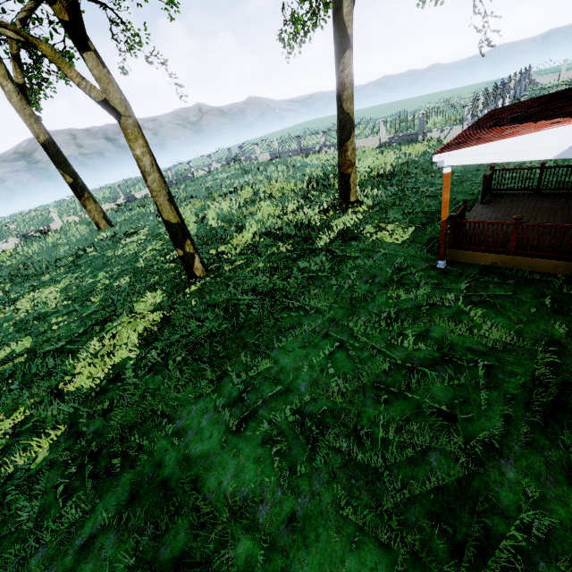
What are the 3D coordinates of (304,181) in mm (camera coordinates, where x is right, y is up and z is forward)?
(1301, 7395, 20312)

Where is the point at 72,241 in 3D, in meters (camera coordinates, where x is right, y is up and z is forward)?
(-15.45, 3.21, 20.73)

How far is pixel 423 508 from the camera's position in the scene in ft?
12.7

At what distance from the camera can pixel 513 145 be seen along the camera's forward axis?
5.96m

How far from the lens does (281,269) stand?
10.6 m

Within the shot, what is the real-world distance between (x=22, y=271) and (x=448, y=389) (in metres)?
24.2

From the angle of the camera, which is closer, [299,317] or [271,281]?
[299,317]

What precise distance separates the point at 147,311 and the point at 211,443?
635 cm

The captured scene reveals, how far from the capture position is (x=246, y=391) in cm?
621

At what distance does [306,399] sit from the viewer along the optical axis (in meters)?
5.68

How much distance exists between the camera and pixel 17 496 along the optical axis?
530 cm

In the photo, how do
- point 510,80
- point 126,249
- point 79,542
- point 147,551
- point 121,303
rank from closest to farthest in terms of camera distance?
point 147,551 → point 79,542 → point 121,303 → point 126,249 → point 510,80

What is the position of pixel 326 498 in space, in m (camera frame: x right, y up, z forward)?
(0.60, -3.14, 4.23)

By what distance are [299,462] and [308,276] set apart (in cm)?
598

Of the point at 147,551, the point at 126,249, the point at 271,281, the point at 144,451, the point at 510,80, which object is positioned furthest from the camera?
the point at 510,80

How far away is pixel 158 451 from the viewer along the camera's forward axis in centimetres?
549

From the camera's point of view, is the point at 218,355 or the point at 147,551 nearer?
the point at 147,551

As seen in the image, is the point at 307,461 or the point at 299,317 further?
the point at 299,317

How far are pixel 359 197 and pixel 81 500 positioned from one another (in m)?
15.3

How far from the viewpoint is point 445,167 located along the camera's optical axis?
23.0 ft

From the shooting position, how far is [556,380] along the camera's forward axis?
483cm

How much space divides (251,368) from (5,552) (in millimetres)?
4821

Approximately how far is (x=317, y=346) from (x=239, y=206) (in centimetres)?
1405
